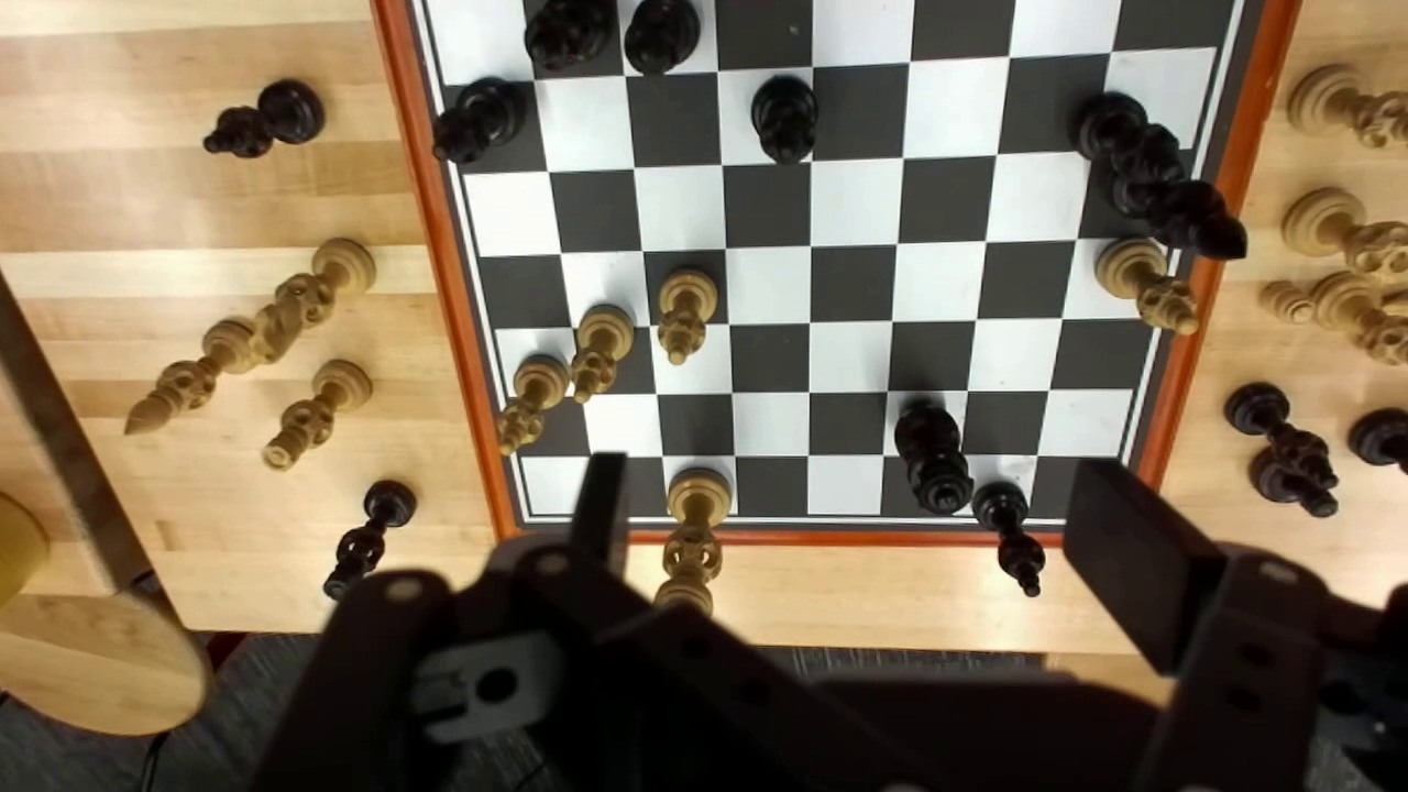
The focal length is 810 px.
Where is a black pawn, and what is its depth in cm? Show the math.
Location: (388, 504)
Edges: (326, 593), (403, 485)
Apparent span = √((403 − 326)² + (593 − 485)²) = 133 px
Physical span ≈ 7.9 cm
Depth = focal length × physical span / apparent span = 810 × 7.9 / 133 = 48.1 cm
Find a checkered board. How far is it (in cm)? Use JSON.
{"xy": [897, 254], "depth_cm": 37.7}
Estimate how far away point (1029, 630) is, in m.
0.523
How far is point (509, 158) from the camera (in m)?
0.367
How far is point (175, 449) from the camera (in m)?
0.493
